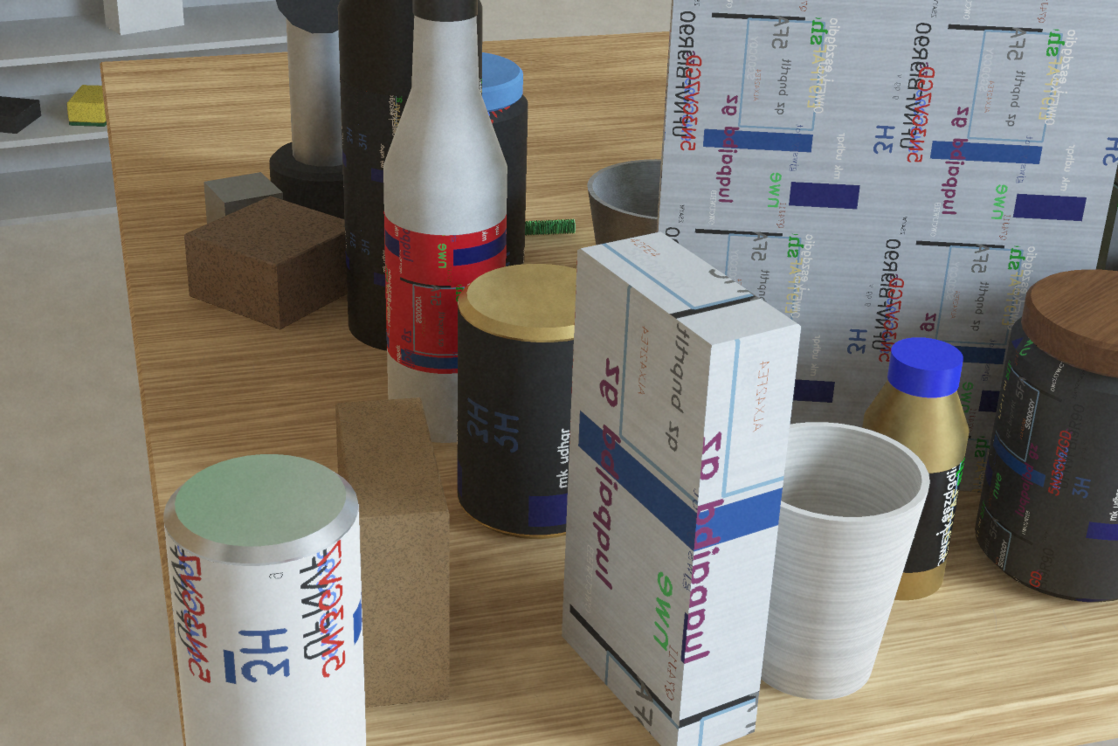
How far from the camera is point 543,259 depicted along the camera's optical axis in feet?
3.40

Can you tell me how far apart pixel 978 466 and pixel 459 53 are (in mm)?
320

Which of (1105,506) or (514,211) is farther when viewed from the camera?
(514,211)

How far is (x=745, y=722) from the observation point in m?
0.64

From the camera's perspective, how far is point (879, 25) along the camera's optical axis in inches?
27.66

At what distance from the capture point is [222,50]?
9.342 ft

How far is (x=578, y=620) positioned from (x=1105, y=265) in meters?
0.45

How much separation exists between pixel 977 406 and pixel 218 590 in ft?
1.31

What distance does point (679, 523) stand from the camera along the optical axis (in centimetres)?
58.9

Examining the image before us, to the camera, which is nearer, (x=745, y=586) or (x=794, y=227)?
(x=745, y=586)

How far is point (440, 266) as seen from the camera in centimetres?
78.9

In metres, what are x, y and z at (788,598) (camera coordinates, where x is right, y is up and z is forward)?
(0.090, -0.088, 0.643)

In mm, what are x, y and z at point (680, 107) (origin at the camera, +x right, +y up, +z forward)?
(54, 117, 726)

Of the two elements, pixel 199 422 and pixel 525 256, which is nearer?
pixel 199 422

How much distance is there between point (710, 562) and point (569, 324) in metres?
0.16

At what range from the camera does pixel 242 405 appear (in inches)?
33.96

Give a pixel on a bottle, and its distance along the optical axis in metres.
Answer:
(439, 210), 0.775 metres

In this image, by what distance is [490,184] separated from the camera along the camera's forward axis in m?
0.78
